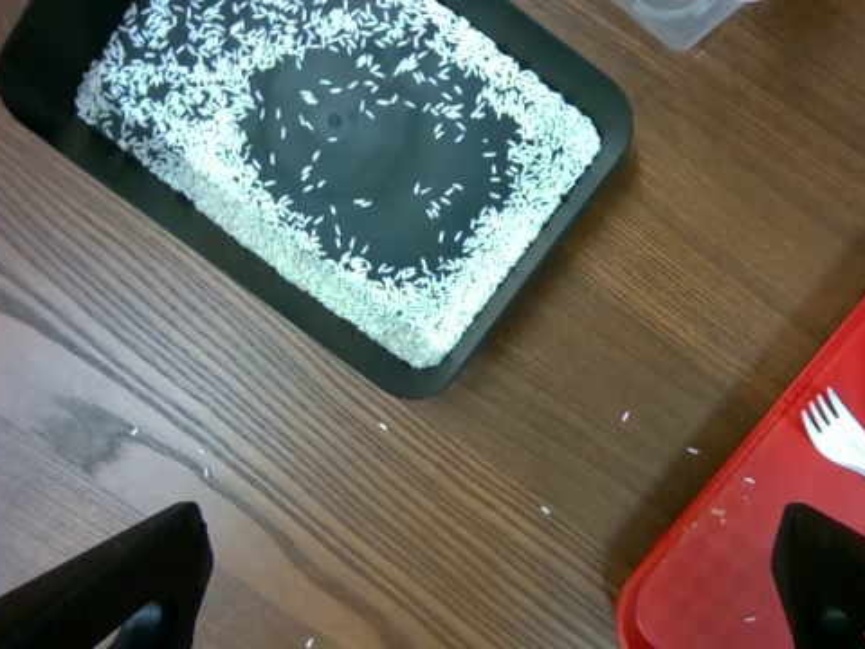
end effector to the fork at pixel (838, 433) axial (centimetres) = 19.8
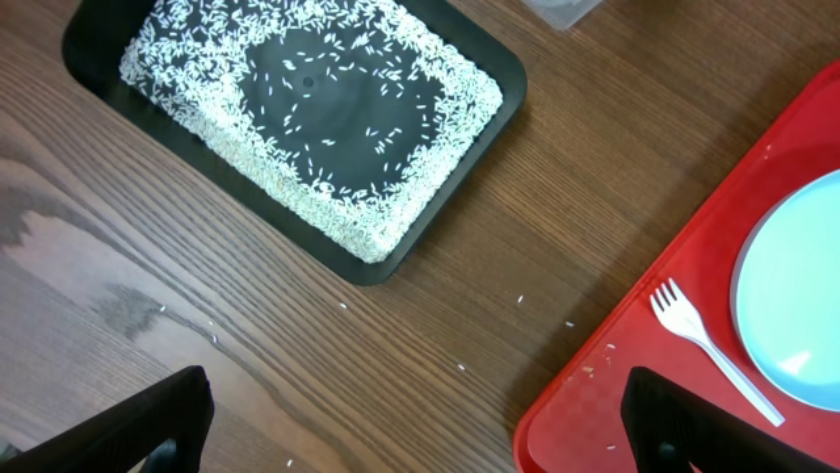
end effector to the black tray at pixel (106, 24) axial (centimetres) = 26.0
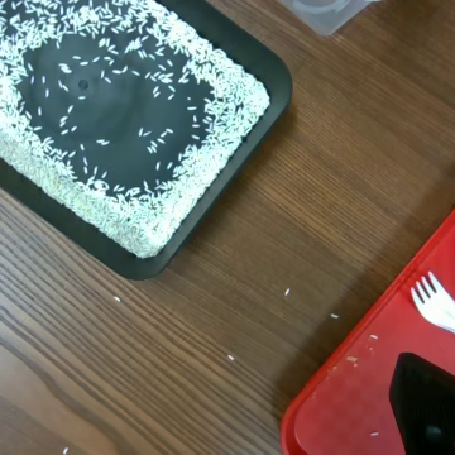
end effector to the red tray at pixel (338, 421) axial (centimetres) = 16.8
